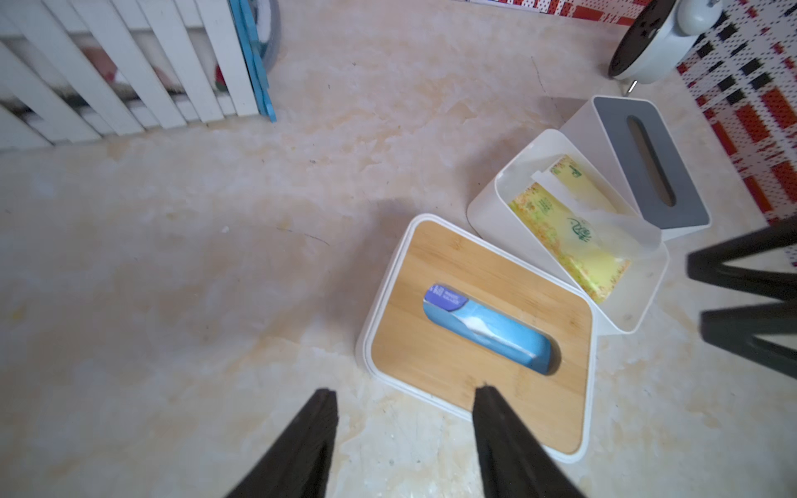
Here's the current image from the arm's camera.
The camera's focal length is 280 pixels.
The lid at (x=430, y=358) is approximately 119 mm in width.
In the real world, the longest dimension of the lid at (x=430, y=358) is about 178 mm.
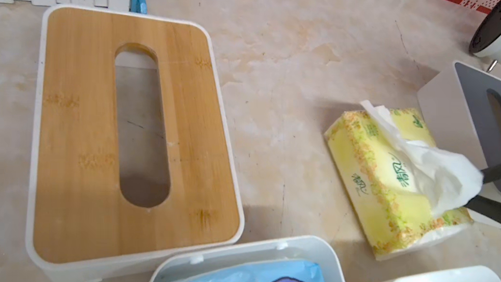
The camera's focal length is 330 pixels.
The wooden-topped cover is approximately 116 mm in width.
